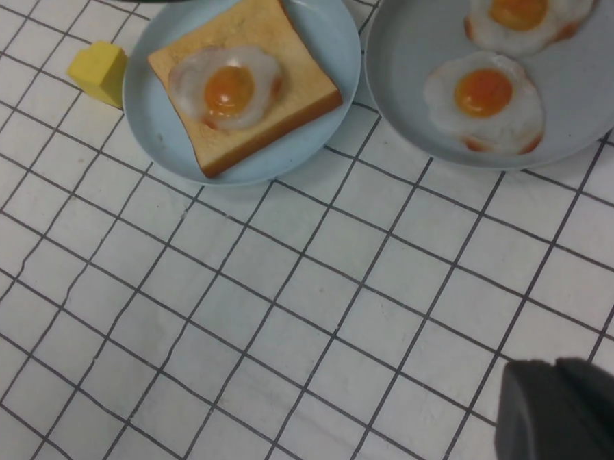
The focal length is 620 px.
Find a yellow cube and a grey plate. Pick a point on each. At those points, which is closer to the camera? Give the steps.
Yellow cube: at (96, 70), depth ≈ 48.3 cm
Grey plate: at (589, 69), depth ≈ 42.7 cm
Comparison: 42.7 < 48.3
Answer: grey plate
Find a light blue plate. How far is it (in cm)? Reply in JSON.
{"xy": [284, 152], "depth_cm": 46.2}
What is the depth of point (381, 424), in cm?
39.2
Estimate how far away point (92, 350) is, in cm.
45.2
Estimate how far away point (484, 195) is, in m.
0.421
